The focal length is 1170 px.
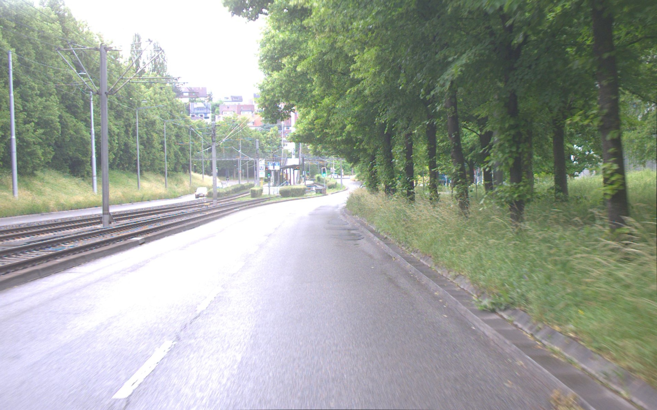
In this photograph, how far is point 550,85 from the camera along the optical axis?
18.3m

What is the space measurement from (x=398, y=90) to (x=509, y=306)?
20.1 meters

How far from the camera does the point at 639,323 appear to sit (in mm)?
8610

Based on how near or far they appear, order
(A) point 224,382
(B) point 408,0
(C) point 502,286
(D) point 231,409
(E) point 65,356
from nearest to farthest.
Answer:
(D) point 231,409
(A) point 224,382
(E) point 65,356
(C) point 502,286
(B) point 408,0

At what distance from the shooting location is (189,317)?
1336 cm

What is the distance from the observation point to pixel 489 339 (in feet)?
38.1

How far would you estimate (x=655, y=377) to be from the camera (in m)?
7.58

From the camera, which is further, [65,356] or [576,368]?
[65,356]

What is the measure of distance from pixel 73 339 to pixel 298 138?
53055 millimetres

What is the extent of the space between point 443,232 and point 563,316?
10796mm

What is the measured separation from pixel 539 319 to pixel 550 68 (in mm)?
7589

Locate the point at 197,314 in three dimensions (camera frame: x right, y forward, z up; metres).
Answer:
(-1.50, 13.71, -1.32)

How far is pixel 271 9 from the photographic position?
24.0 m

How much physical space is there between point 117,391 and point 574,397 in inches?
131

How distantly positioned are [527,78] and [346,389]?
418 inches

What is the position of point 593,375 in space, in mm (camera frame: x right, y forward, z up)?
(2013, 8820, -1305)

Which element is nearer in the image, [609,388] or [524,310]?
[609,388]

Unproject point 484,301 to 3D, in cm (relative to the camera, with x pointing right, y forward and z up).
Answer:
(176, 1305, -112)

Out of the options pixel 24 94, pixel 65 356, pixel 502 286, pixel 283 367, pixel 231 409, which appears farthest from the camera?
pixel 24 94

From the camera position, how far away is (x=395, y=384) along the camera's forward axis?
29.7 ft

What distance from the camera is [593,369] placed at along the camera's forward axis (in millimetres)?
8904

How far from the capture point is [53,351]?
419 inches

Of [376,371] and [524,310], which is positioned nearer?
[376,371]
